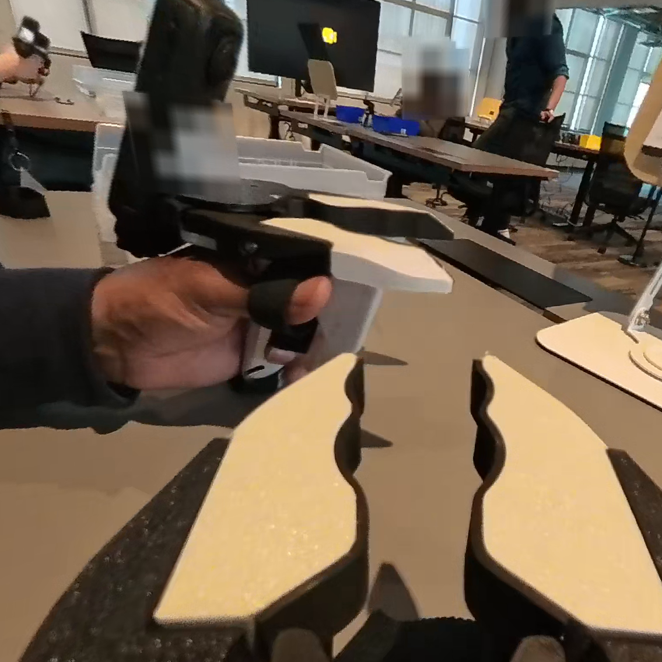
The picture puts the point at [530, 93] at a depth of 325.0 cm.
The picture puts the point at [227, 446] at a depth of 9.5 cm.
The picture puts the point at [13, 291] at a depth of 26.1 cm.
